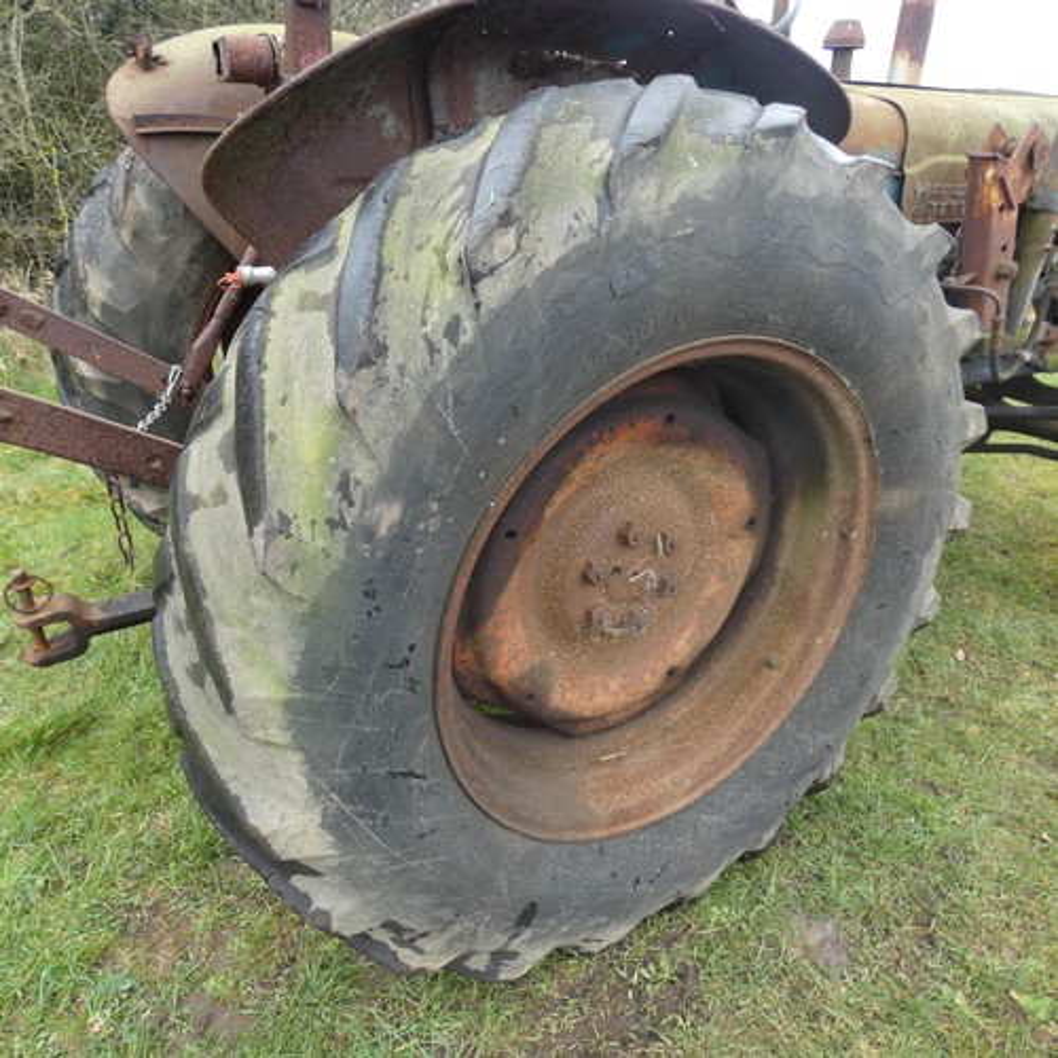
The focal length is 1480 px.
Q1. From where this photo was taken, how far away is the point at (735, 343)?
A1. 1.78m.

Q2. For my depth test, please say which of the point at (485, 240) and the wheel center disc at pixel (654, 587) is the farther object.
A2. The wheel center disc at pixel (654, 587).

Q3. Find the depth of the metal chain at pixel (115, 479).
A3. 2.55m.

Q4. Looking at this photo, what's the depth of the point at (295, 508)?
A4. 1.57m.

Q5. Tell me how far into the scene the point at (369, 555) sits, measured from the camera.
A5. 1.59m.

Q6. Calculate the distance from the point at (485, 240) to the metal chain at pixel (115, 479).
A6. 1.20m.

